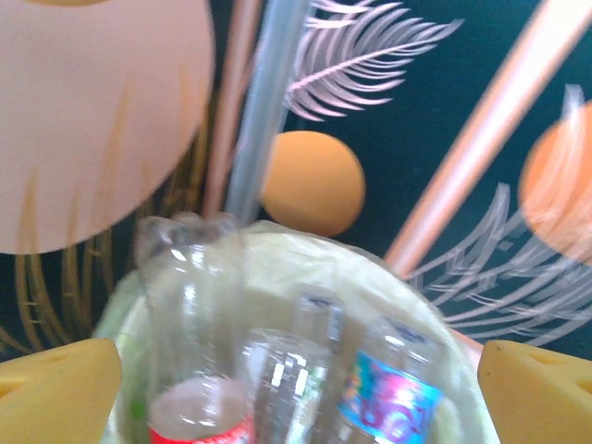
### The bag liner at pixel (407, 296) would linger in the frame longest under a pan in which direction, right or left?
right

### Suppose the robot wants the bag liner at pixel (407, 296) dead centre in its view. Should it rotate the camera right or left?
right

